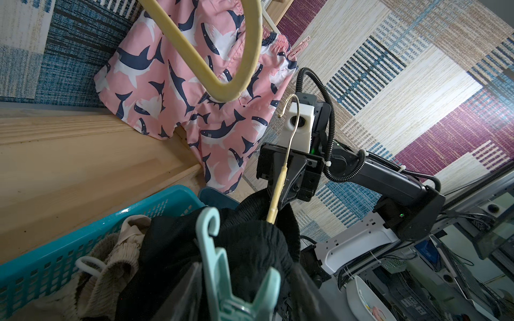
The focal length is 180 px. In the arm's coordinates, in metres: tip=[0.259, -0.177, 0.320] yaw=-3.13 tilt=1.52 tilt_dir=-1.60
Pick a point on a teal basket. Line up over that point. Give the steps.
Teal basket: pixel (36, 273)
Spot straight below the gripper: below the picture
Offset right in the picture ≈ -0.111 m
Offset up in the picture ≈ 0.045 m
Picture right, in the arm's axes = (cos(yaw), sin(yaw)) = (cos(-3.13), sin(-3.13)) = (-1.000, -0.012)
Picture up, in the arm's axes = (-sin(yaw), cos(yaw)) = (0.012, -1.000)
Move = offset right × picture right + offset up × picture up = -0.111 × (-1.000, -0.012) + 0.045 × (0.012, -1.000) = (0.112, -0.044) m
Target = tip + move = (0.259, -0.177) + (0.112, -0.044) = (0.371, -0.221) m
Length of the move = √(0.112² + (-0.044)²) = 0.120 m
Lined up to begin with (within 0.02 m)? 0.120 ≥ 0.02, so no
